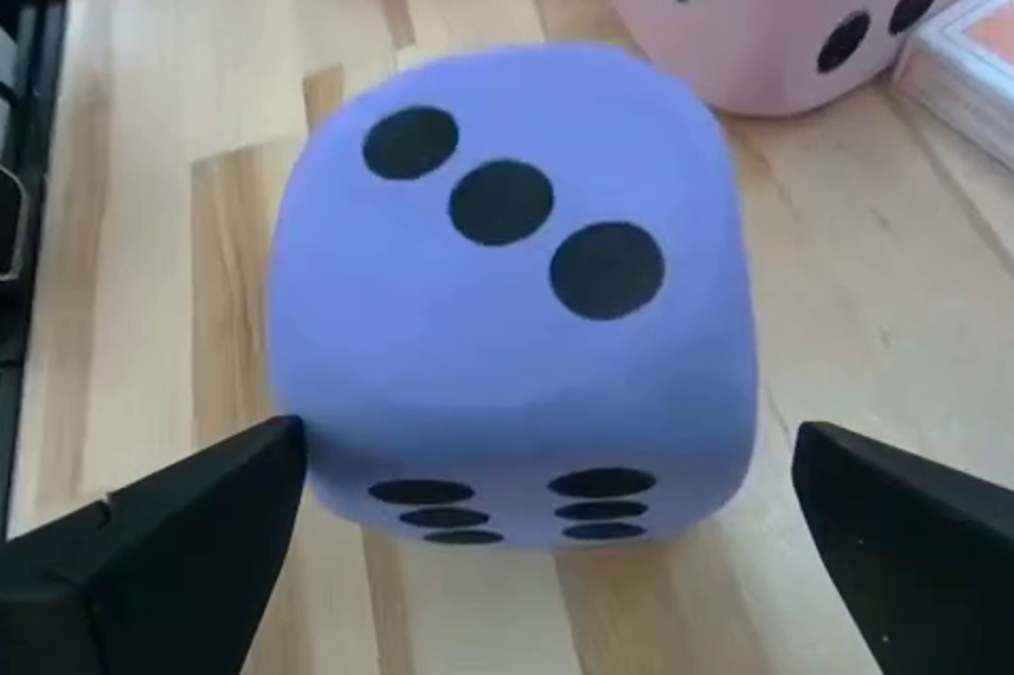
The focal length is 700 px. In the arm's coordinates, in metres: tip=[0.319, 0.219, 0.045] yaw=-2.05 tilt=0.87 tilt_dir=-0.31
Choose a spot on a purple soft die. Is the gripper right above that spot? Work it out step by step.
Purple soft die: pixel (510, 282)
Going straight down, the gripper lands at: (556, 446)
Error right in the picture ≈ -0.004 m
Error up in the picture ≈ 0.016 m
Picture right, in the arm's axes = (cos(yaw), sin(yaw)) = (cos(-2.05), sin(-2.05)) = (-0.461, -0.887)
Picture up, in the arm's axes = (-sin(yaw), cos(yaw)) = (0.887, -0.461)
Move = error right · picture right + error up · picture up = -0.004 · (-0.461, -0.887) + 0.016 · (0.887, -0.461) = (0.016, -0.004) m
Target = tip + move = (0.319, 0.219) + (0.016, -0.004) = (0.335, 0.215) m
Length of the move = √(0.016² + (-0.004)²) = 0.016 m
Lined up (within 0.02 m)? 0.016 < 0.02, so yes
